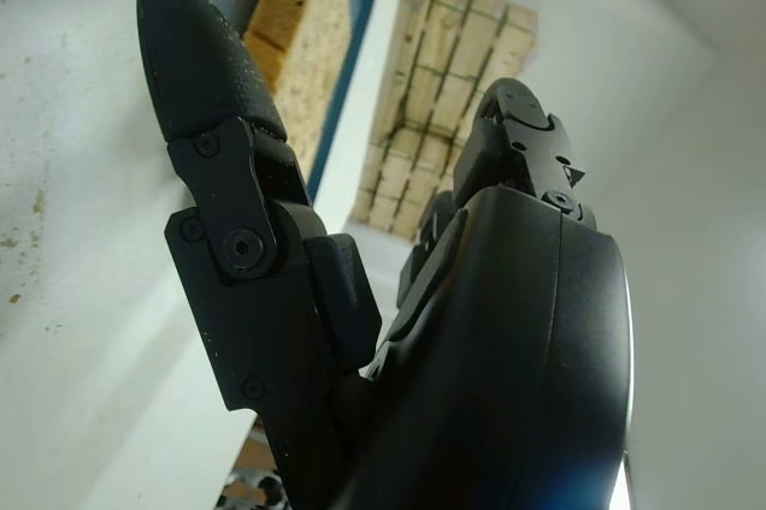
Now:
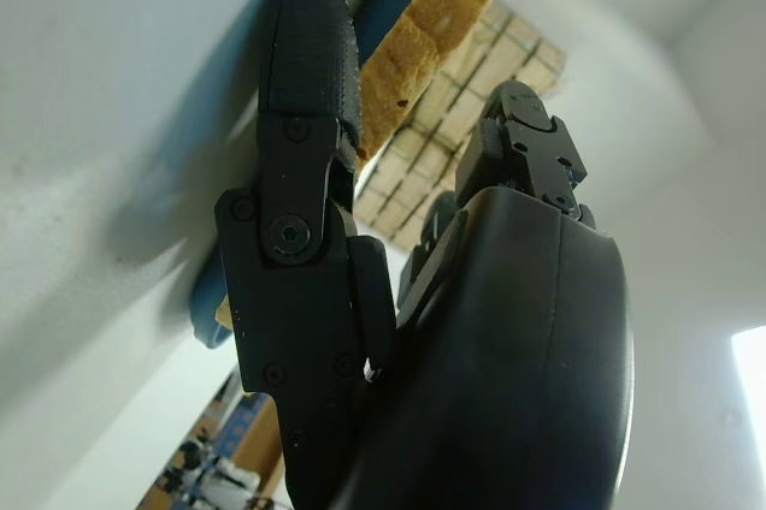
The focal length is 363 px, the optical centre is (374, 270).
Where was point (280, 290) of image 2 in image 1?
moved
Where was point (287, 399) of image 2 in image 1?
on the gripper
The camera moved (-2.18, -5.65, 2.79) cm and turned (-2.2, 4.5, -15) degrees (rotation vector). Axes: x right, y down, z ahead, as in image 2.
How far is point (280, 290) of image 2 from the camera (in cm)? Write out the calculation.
In image 1: it moved, so can't triangulate
Depth by eye: about 7.7 cm
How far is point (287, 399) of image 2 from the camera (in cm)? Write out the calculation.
In image 1: it moves with the camera, so can't triangulate
Depth by eye: about 7.8 cm
